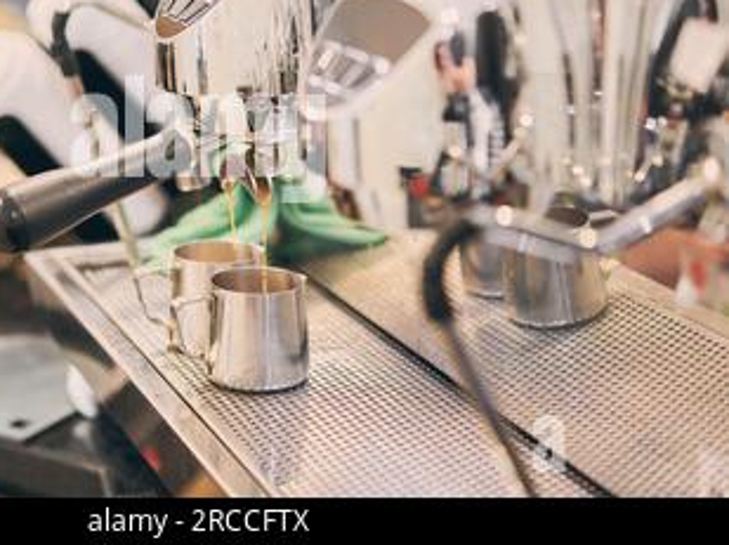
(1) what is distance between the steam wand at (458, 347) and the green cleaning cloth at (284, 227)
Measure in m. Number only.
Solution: 0.46
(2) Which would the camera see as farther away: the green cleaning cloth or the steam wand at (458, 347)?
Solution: green cleaning cloth
